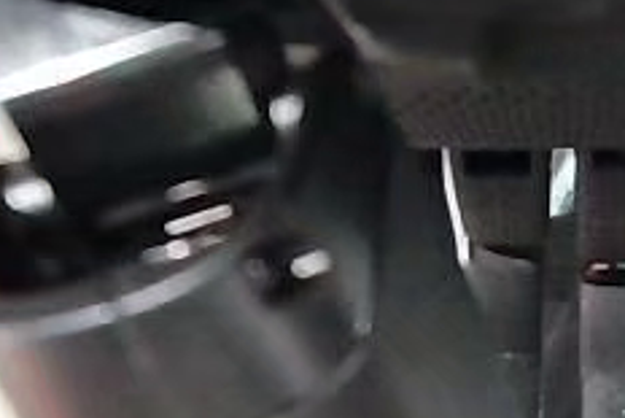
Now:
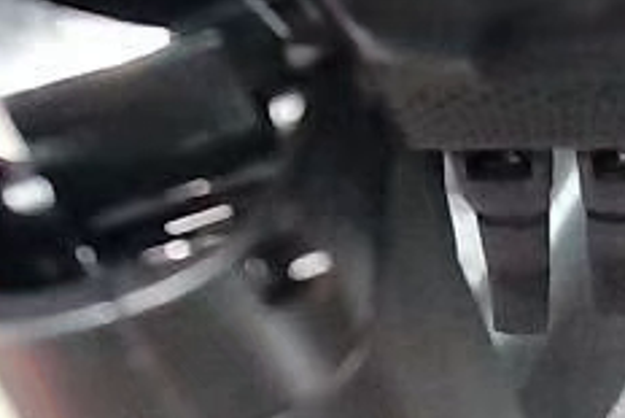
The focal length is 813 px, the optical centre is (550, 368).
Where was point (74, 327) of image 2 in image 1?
on the gripper
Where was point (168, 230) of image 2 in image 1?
on the gripper
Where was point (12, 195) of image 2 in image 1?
on the gripper
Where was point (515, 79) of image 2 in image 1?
on the gripper
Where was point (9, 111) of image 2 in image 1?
on the gripper
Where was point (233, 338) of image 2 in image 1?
on the gripper
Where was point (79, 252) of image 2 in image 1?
on the gripper
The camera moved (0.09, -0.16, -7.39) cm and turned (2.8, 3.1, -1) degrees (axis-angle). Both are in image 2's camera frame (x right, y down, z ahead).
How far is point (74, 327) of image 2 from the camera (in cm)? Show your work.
Match in image 1: it moves with the camera, so can't triangulate
Estimated depth ≈ 5.7 cm
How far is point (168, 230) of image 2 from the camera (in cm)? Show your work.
Match in image 1: it moves with the camera, so can't triangulate
Estimated depth ≈ 6.2 cm
